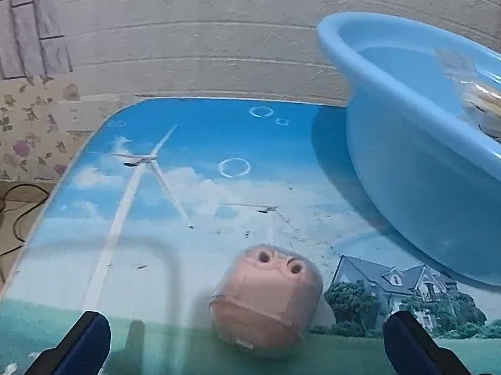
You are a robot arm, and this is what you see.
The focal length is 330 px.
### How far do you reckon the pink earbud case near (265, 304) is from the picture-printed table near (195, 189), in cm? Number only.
10.4

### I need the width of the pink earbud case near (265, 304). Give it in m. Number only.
0.040

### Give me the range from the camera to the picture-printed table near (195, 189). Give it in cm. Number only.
20.3

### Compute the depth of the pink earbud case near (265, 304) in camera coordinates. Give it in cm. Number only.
12.1

